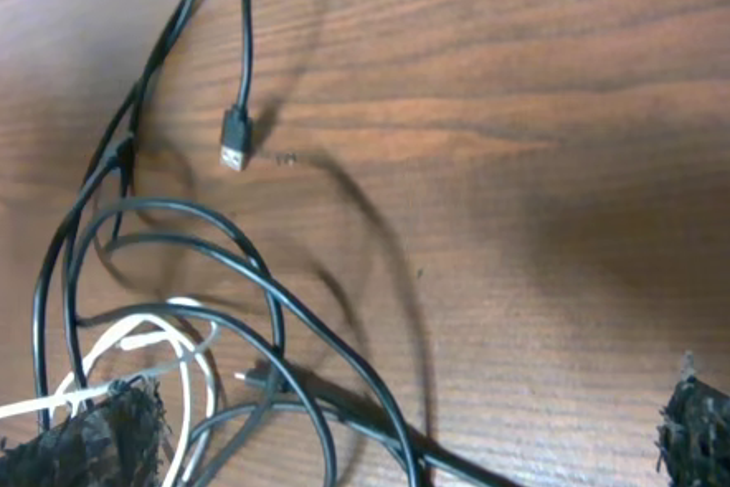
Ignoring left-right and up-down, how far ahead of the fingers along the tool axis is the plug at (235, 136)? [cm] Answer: 20.0cm
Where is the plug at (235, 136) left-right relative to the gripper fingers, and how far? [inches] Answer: 3.3in to the left
